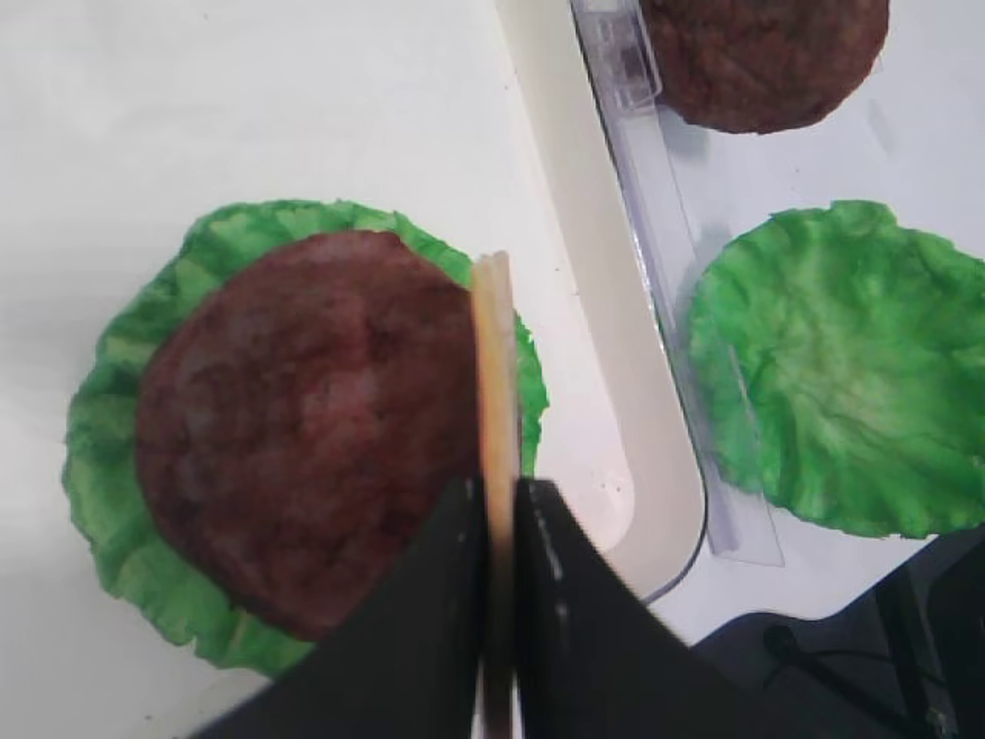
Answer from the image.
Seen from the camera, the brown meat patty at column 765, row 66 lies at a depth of 23.5 cm.
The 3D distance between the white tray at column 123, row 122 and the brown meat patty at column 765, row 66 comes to 18.5 cm.
